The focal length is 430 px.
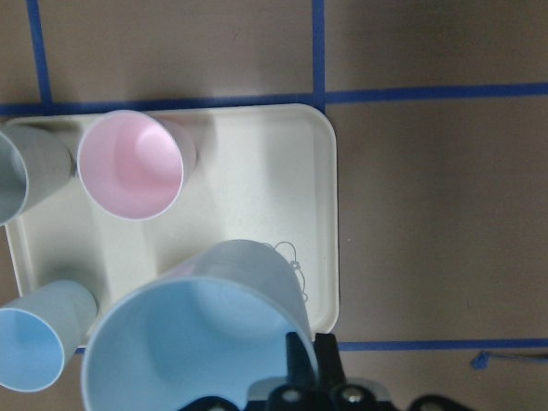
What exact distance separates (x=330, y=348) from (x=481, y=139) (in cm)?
30.3

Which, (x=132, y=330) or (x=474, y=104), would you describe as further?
(x=474, y=104)

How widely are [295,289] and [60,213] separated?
309 mm

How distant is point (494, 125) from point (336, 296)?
0.211m

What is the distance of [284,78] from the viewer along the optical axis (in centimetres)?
37.2

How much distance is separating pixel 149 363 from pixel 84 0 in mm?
324

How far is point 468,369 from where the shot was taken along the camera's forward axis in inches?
16.91

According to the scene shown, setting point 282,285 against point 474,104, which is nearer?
point 282,285

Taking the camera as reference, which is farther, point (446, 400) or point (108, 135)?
point (108, 135)

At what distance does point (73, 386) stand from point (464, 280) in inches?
16.46

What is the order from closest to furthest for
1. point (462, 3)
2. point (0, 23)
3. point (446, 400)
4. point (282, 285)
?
point (446, 400)
point (282, 285)
point (462, 3)
point (0, 23)

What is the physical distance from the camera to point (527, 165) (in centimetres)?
37.8

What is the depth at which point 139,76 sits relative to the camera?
38.0cm

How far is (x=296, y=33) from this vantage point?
14.34 inches

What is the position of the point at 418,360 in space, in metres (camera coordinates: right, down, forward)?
(0.145, 0.156, 0.430)

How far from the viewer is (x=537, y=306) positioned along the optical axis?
411 millimetres

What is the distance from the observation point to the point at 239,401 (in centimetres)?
18.1

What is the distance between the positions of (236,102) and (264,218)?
10.7cm

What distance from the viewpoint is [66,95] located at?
38.8 centimetres

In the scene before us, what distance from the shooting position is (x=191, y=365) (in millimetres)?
198

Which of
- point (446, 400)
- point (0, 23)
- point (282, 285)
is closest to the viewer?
point (446, 400)

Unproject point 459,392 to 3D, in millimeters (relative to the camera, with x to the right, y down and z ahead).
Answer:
(189, 192, 436)

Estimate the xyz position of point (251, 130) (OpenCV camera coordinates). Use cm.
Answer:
(-2.0, -6.7, 38.2)
